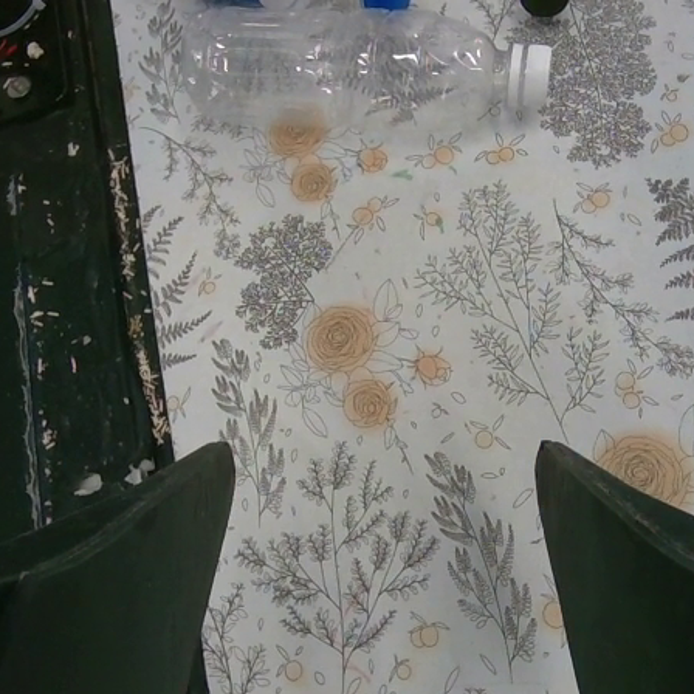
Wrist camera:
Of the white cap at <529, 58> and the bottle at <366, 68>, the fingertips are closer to the white cap.
